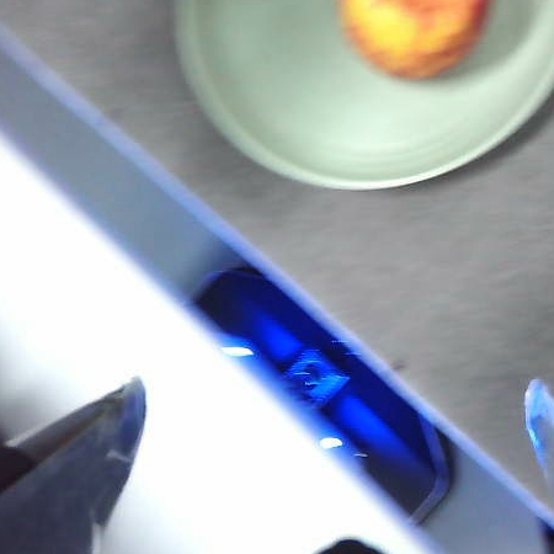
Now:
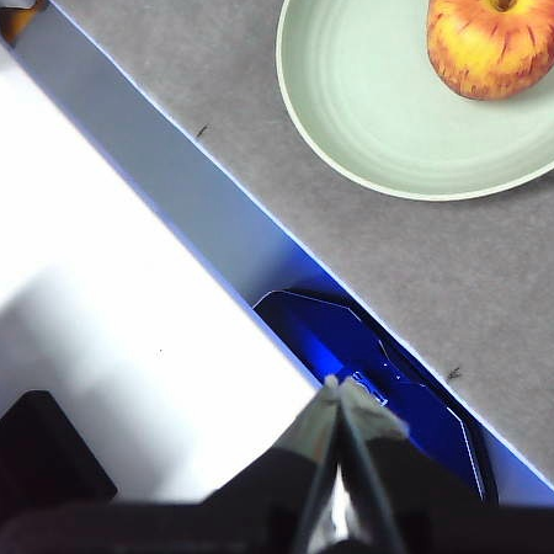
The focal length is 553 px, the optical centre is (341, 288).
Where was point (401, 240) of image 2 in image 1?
[336, 229]
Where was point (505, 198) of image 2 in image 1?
[439, 184]
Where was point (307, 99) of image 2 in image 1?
[226, 78]
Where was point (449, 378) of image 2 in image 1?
[391, 370]
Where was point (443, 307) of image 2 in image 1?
[382, 297]
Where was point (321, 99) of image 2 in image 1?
[242, 78]
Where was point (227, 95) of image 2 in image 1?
[137, 74]
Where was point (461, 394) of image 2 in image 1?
[403, 386]
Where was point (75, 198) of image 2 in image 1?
out of view
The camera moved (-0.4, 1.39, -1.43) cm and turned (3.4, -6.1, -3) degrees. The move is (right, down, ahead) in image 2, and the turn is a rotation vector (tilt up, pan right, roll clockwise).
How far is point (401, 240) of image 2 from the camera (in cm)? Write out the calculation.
Same point in image 1: (336, 229)
Lens distortion: small
Without the rotation = (336, 229) rotated by (-3.4, 6.1, 3) degrees = (397, 263)
Disparity in y = 263 - 240 = 23 px
Pixels from centre = 263 - 288 = -25 px
Depth = (focal length · move down - pixels from centre · move ahead) / disparity = (553 · 1.39 - (-25) · (-1.43)) / 23 = (768.67 - 35.75) / 23 = 732.92 / 23 = 31.9 cm
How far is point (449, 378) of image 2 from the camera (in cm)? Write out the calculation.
Same point in image 1: (391, 370)
Lens distortion: small
Without the rotation = (391, 370) rotated by (-3.4, 6.1, 3) degrees = (447, 410)
Disparity in y = 410 - 378 = 32 px
Pixels from centre = 410 - 288 = 122 px
Depth = (focal length · move down - pixels from centre · move ahead) / disparity = (553 · 1.39 - 122 · (-1.43)) / 32 = (768.67 - (-174.46)) / 32 = 943.13 / 32 = 29.5 cm
